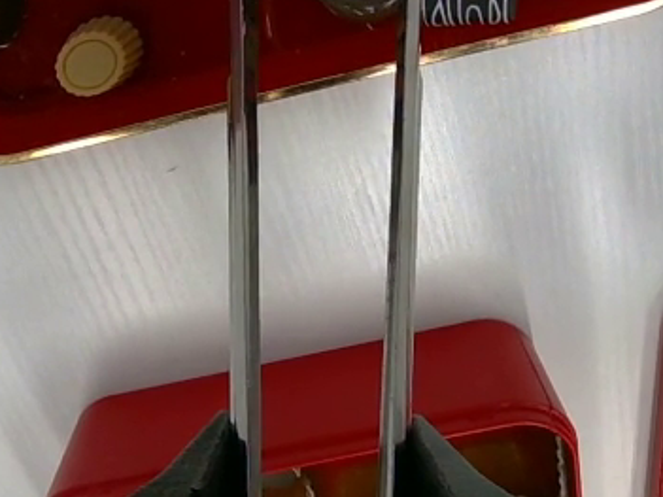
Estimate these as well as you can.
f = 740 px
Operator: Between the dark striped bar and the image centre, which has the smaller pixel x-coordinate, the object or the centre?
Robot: the centre
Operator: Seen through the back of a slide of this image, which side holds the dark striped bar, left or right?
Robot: left
